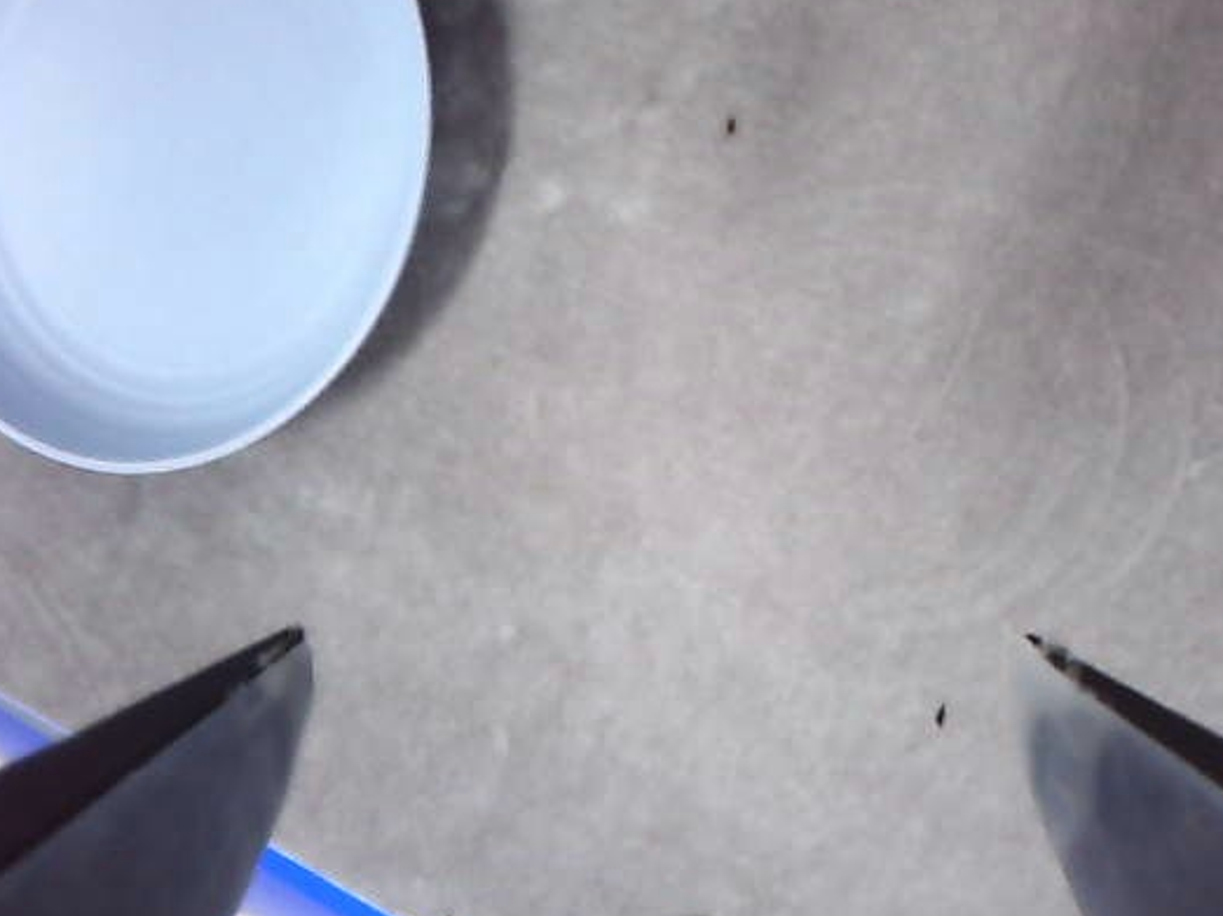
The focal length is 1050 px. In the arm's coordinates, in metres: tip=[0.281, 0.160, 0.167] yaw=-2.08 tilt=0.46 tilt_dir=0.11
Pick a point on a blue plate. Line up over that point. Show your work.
Blue plate: at (155, 153)
Spot straight below the gripper: (835, 553)
Gap right in the image ~ -0.210 m
Gap up in the image ~ 0.118 m
Image right, in the arm's axes = (cos(yaw), sin(yaw)) = (cos(-2.08), sin(-2.08)) = (-0.487, -0.873)
Image up, in the arm's axes = (-sin(yaw), cos(yaw)) = (0.873, -0.487)
Move = gap right * image right + gap up * image up = -0.210 * (-0.487, -0.873) + 0.118 * (0.873, -0.487) = (0.205, 0.126) m
New position = tip + move = (0.281, 0.160) + (0.205, 0.126) = (0.486, 0.286) m
Length of the move = sqrt(0.205**2 + 0.126**2) = 0.241 m
Already lined up (within 0.02 m)? 0.241 >= 0.02, so no
